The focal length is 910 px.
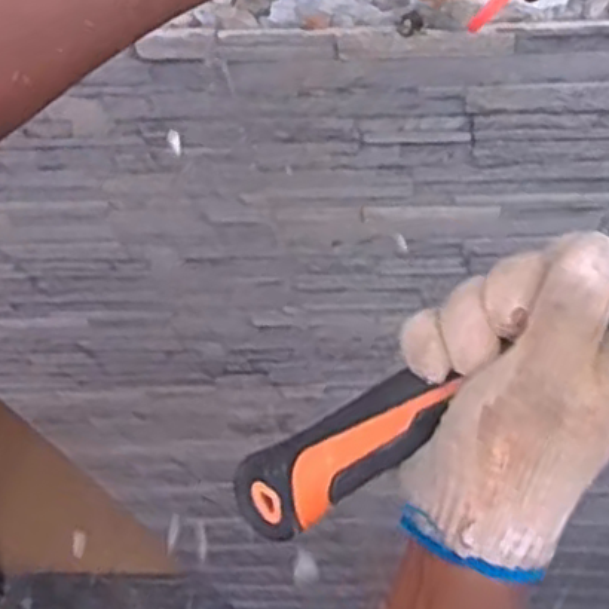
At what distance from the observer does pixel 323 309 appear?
866 mm

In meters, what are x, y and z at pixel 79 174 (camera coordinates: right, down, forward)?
(-0.171, -0.101, 0.701)

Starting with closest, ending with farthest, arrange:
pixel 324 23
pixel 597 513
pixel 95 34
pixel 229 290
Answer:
pixel 95 34
pixel 324 23
pixel 229 290
pixel 597 513

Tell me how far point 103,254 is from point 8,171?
14.0 cm

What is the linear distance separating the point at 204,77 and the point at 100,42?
0.242 metres

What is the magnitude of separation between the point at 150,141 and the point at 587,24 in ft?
1.037

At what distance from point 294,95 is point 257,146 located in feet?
0.222

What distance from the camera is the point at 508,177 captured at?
0.661 metres

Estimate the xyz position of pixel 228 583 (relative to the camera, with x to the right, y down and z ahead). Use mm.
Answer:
(-200, 739, 2610)

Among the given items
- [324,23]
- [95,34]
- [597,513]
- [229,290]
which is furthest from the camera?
[597,513]

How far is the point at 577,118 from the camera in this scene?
1.934ft

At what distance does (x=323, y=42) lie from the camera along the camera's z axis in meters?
0.546

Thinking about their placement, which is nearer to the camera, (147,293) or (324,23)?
(324,23)

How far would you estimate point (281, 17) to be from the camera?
546 millimetres

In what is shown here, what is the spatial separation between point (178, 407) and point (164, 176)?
0.485 m

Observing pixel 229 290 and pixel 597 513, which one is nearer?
pixel 229 290

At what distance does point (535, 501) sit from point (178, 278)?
21.42 inches

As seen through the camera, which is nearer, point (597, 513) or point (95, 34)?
point (95, 34)

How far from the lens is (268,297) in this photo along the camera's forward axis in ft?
2.839

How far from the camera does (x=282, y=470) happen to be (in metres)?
0.404

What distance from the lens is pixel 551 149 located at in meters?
0.627

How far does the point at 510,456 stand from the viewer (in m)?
0.349

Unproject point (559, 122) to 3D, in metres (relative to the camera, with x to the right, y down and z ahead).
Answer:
(0.173, -0.123, 0.593)
